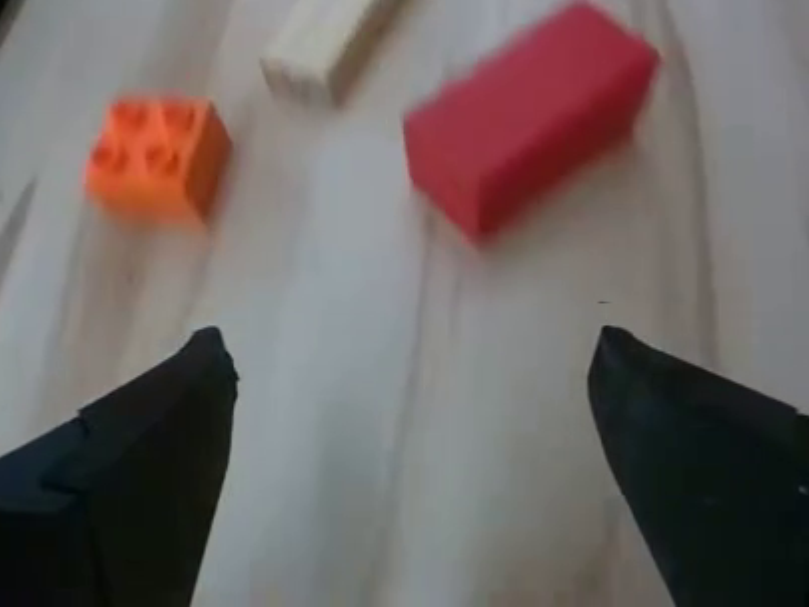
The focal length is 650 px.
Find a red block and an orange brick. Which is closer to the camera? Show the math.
Red block: pixel (530, 112), depth ≈ 15.8 cm
Orange brick: pixel (158, 154), depth ≈ 18.1 cm
Depths: 15.8 < 18.1
Closer: red block
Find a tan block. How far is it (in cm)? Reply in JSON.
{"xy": [346, 4], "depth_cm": 20.6}
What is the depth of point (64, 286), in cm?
18.9
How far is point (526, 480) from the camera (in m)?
0.147
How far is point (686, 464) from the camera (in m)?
0.080
